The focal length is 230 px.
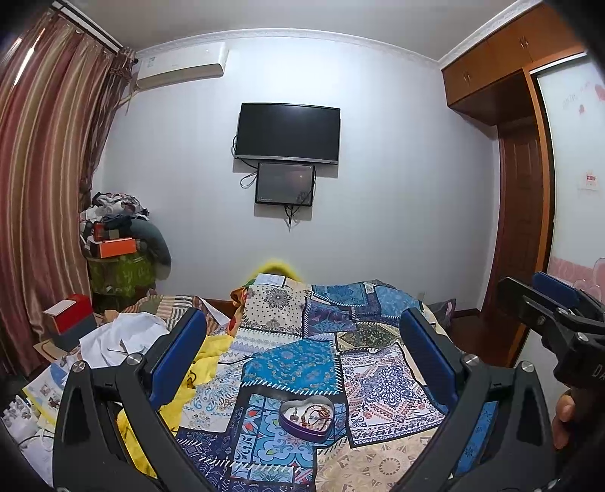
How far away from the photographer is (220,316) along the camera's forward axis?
108.5cm

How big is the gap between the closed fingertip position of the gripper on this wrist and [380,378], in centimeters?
40.0

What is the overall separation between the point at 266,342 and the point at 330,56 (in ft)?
6.803

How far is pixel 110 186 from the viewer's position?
1507mm

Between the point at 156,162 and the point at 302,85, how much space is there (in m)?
1.314

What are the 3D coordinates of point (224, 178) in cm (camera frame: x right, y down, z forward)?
(-58.1, -47.9, 159.5)

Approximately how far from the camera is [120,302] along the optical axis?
1207mm

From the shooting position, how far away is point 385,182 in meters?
1.668

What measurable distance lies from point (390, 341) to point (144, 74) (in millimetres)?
2503

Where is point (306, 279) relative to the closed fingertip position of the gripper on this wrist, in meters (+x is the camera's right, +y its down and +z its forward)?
(0.029, 0.237, 1.628)

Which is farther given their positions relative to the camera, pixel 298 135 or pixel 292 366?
pixel 298 135

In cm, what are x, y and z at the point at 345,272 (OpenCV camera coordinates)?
(32.3, 22.0, 176.7)

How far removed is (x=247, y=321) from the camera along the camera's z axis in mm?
777

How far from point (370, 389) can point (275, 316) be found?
474 millimetres

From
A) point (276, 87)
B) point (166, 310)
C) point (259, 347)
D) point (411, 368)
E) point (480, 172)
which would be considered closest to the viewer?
point (411, 368)

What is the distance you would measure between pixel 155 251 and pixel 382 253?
173.9cm

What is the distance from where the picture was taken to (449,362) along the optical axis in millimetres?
77

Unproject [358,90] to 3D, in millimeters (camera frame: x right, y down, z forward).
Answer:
(443, -1232, 1538)

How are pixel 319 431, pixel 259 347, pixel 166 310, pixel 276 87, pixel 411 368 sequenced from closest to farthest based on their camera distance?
1. pixel 319 431
2. pixel 411 368
3. pixel 259 347
4. pixel 166 310
5. pixel 276 87

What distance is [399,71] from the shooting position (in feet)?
4.975

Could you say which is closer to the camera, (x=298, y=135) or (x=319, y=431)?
(x=319, y=431)

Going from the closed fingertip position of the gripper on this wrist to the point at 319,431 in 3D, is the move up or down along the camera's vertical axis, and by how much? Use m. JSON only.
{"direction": "down", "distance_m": 0.262}

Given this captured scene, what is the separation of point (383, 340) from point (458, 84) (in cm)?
213.8

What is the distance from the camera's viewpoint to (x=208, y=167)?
1572 mm

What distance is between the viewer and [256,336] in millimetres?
727

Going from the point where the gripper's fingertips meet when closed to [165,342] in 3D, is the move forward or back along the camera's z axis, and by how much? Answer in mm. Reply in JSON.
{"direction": "back", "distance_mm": 50}

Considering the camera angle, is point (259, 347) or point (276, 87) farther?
point (276, 87)
